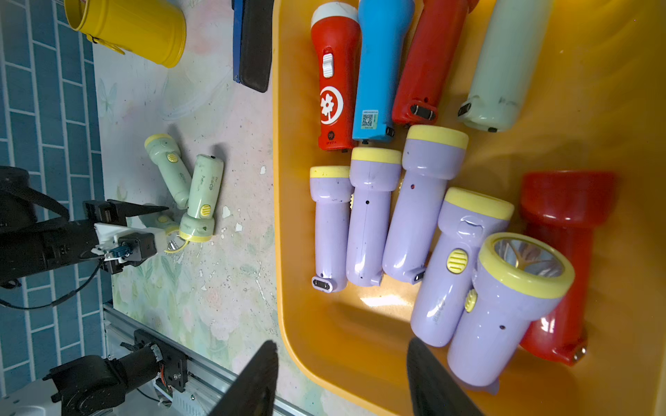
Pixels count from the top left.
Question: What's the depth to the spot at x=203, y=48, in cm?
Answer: 37.7

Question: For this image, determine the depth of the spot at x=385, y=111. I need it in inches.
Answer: 8.3

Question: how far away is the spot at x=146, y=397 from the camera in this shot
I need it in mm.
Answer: 548

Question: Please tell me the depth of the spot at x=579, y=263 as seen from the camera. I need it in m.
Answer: 0.148

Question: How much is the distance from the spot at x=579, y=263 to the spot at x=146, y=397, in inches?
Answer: 31.9

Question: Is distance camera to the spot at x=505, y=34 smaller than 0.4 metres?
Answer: Yes.

